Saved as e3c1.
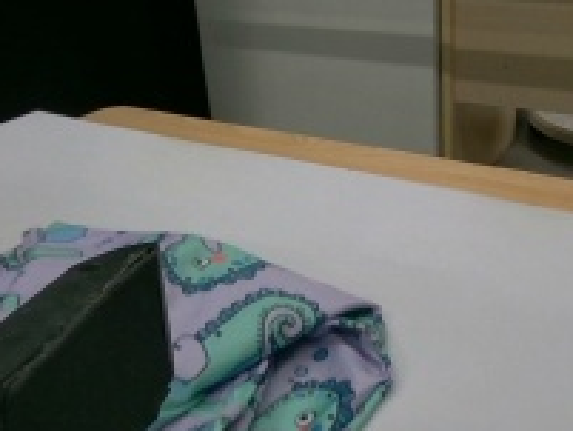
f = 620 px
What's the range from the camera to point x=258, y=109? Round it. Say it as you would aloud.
one hundred eighty-seven centimetres
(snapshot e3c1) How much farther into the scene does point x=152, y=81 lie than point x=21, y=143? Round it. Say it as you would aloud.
one hundred five centimetres
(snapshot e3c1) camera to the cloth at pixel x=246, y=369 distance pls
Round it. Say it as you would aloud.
twenty-nine centimetres
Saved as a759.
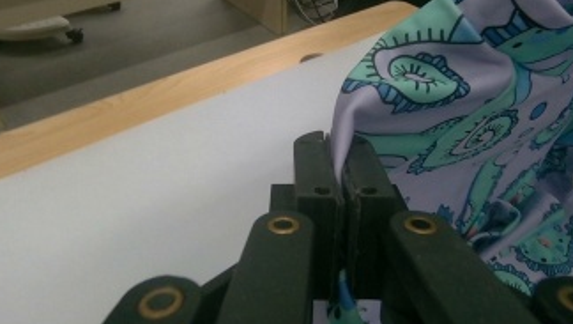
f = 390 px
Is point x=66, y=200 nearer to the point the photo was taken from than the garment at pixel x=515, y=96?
no
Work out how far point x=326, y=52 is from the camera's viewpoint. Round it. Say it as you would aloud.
fifty-two centimetres
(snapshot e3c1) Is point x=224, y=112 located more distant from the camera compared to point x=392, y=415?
yes
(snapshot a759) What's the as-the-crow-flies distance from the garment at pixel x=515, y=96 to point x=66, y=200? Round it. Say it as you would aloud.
thirty-two centimetres
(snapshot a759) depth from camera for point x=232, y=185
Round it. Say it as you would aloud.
thirty-three centimetres
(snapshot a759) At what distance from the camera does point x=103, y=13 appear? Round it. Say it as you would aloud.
one hundred eighty-nine centimetres
